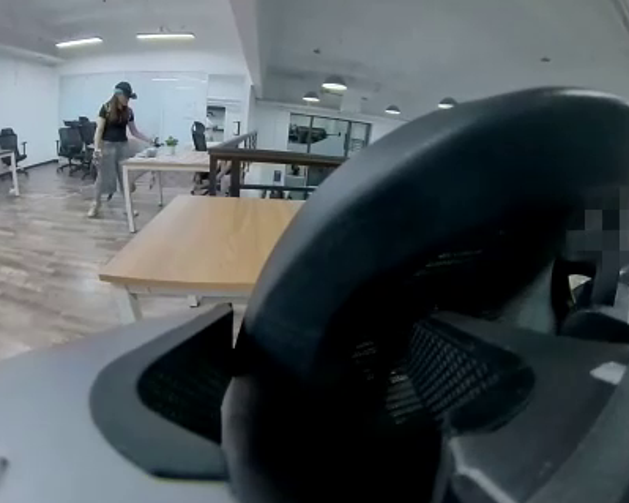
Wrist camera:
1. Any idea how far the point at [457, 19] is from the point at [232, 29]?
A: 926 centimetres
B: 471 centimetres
B
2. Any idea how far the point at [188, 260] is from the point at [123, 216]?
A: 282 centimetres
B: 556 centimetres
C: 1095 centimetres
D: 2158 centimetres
A
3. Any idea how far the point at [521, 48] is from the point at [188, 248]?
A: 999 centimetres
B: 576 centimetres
B
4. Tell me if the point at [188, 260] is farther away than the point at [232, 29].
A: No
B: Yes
A
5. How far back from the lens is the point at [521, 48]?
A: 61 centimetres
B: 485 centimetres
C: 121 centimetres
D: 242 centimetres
D
